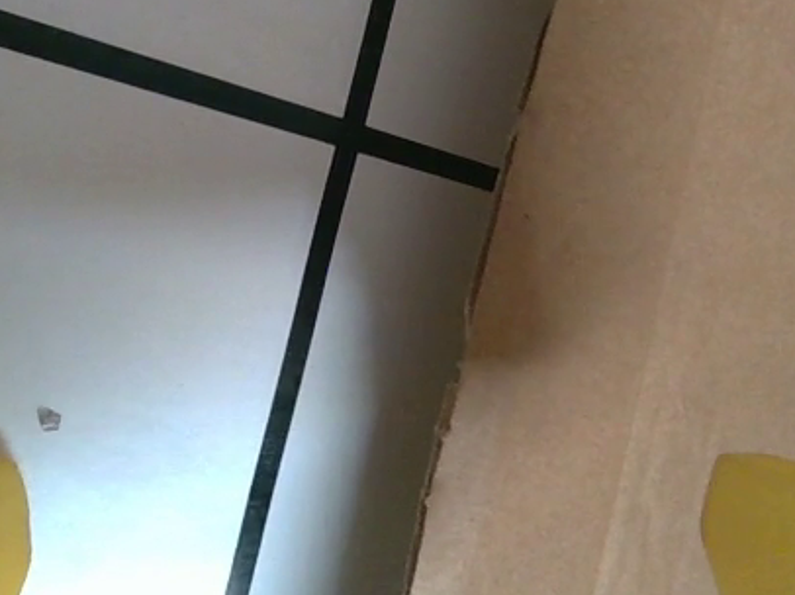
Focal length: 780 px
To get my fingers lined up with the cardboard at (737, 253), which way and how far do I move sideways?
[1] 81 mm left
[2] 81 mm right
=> 2
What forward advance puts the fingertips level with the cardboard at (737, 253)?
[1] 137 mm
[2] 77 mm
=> 2
